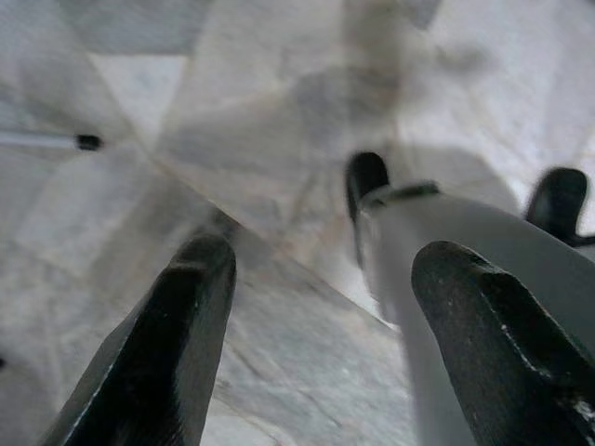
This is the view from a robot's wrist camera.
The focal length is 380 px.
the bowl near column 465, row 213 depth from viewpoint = Not in view
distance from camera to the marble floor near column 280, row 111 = 601 mm
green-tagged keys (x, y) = Not in view
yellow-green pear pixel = Not in frame
